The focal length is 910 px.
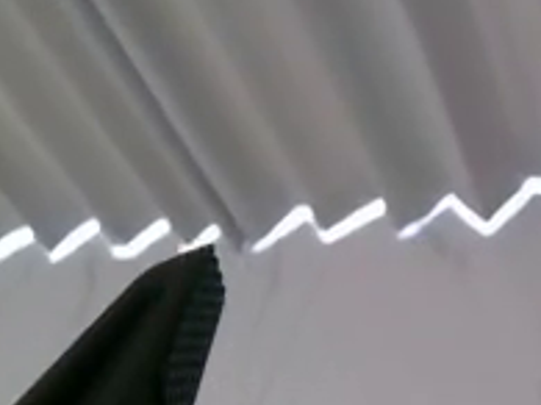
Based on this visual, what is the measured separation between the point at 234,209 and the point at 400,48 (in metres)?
0.531

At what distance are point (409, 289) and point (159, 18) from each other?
0.597 meters

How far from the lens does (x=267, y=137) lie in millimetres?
1659

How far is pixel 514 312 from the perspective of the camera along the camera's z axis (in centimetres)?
138.2

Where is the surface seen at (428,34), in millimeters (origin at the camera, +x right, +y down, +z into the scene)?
(243, -255, 1376)

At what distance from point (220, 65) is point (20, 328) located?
72.1 centimetres

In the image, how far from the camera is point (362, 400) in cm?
139.2

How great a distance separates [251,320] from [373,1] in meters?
0.604

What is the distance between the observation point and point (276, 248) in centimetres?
175.7

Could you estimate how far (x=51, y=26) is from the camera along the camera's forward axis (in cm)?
163.5

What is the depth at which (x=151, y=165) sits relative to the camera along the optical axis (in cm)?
179.7

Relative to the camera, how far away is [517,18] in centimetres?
133.0

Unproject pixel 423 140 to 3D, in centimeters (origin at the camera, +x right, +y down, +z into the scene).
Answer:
(26.3, -10.7, 153.9)

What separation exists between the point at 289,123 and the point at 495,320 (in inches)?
19.88

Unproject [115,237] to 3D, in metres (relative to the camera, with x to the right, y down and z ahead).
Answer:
(-0.307, 0.078, 2.000)

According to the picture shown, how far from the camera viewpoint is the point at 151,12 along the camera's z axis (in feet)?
5.092

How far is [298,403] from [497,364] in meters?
0.332

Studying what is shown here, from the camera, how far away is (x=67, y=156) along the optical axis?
6.133 ft
